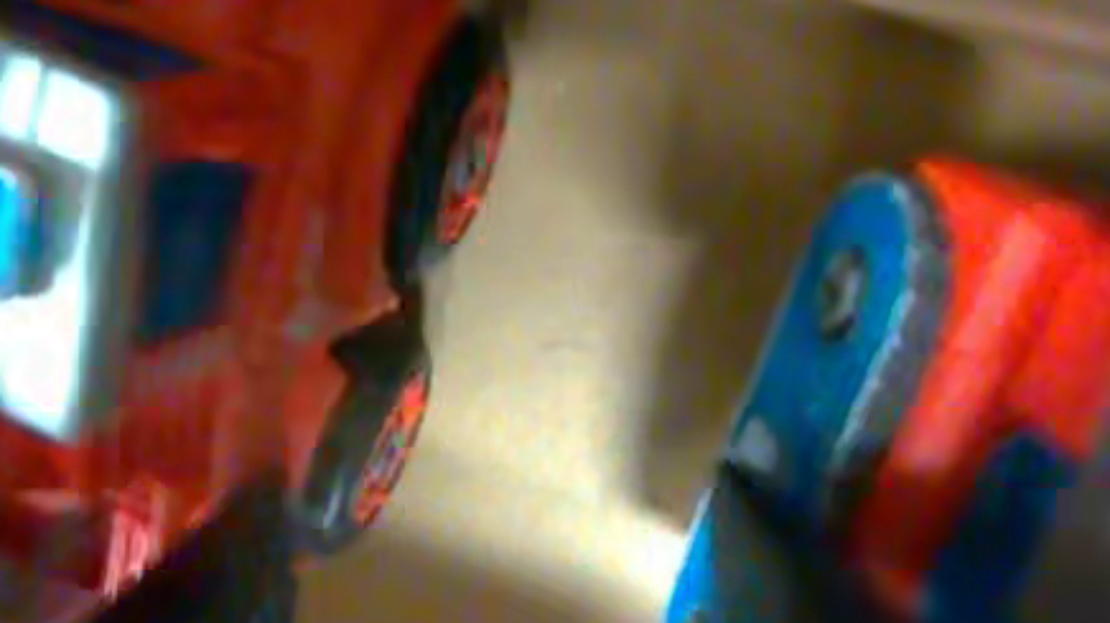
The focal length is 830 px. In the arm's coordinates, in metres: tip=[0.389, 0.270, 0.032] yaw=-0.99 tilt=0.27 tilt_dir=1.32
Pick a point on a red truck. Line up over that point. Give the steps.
Red truck: at (108, 240)
Spot straight below the gripper: (524, 375)
Error right in the picture ≈ -0.022 m
Error up in the picture ≈ 0.040 m
Picture right, in the arm's axes = (cos(yaw), sin(yaw)) = (cos(-0.99), sin(-0.99)) = (0.549, -0.836)
Picture up, in the arm's axes = (-sin(yaw), cos(yaw)) = (0.836, 0.549)
Move = error right · picture right + error up · picture up = -0.022 · (0.549, -0.836) + 0.040 · (0.836, 0.549) = (0.021, 0.040) m
Goal = tip + move = (0.389, 0.270) + (0.021, 0.040) = (0.410, 0.310) m
Distance to move = √(0.021² + 0.040²) = 0.045 m
Lined up before the move (within 0.02 m)? 0.045 ≥ 0.02, so no
